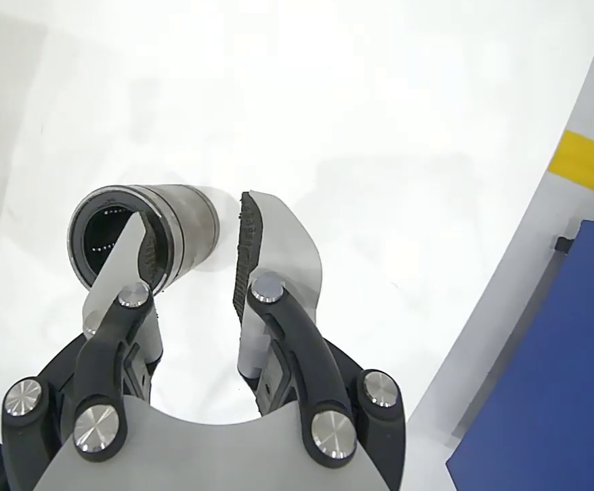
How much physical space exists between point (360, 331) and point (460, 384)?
899mm

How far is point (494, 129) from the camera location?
0.171 meters

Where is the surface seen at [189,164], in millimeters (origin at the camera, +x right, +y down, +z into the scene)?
(-67, -47, 185)

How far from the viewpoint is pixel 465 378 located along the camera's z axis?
949 mm

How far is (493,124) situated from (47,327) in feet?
1.009

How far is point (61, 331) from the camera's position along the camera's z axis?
216 millimetres

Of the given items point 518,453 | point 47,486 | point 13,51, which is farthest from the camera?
point 518,453

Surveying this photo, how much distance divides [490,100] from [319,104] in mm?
82

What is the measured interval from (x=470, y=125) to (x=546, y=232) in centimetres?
83.6

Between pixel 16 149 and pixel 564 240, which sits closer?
pixel 16 149

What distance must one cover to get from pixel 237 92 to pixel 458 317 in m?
0.168

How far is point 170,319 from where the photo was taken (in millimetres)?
207

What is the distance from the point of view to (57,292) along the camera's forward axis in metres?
0.209

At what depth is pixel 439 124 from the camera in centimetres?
17.2

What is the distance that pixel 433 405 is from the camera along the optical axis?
972 mm

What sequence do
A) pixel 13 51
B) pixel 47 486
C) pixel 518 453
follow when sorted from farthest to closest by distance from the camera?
pixel 518 453, pixel 13 51, pixel 47 486

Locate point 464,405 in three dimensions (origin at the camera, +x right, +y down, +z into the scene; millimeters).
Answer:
(419, 415, 966)

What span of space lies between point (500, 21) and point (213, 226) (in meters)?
0.179

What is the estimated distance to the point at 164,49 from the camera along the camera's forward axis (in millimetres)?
172

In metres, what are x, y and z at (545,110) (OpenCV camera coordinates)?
(0.116, -0.063, 0.168)

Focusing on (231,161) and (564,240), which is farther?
(564,240)

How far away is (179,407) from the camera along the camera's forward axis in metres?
0.216
